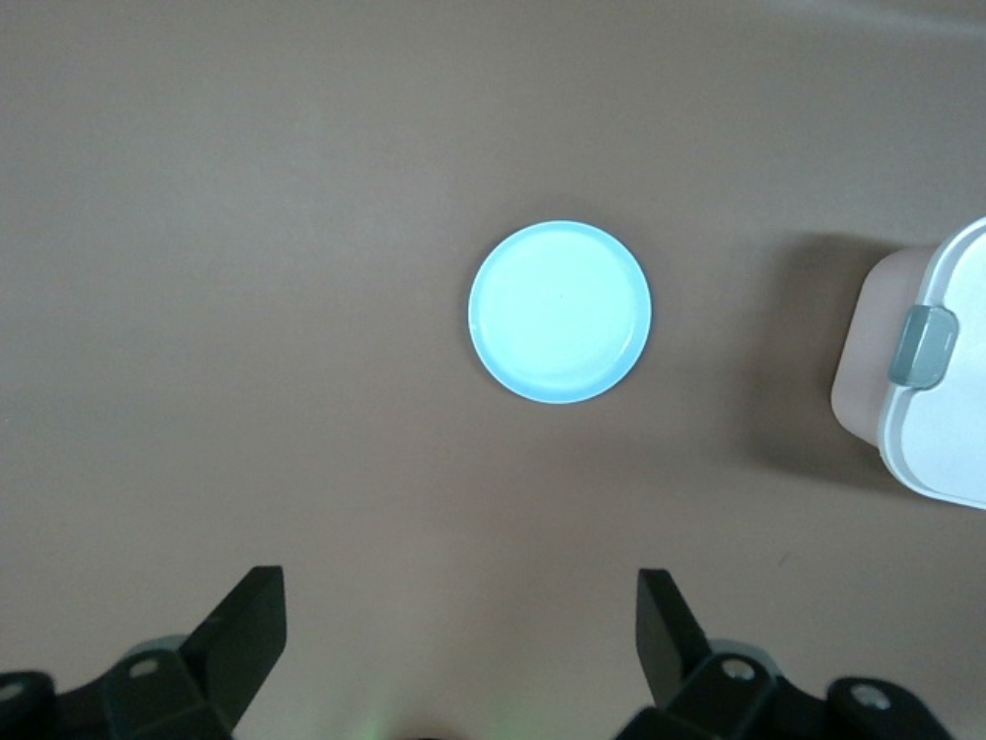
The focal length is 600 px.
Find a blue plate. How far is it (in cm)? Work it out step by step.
Pixel: (560, 299)
Opposite edges: (478, 353), (640, 271)
Size in pixels = sqrt((640 - 478)^2 + (353 - 271)^2) = 182 px
Actual size ≈ 18.5 cm
Depth = focal length * actual size / size in pixels = 600 * 18.5 / 182 = 61.0 cm
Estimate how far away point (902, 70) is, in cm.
58.0
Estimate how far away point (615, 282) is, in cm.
61.4
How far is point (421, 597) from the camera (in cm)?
68.3
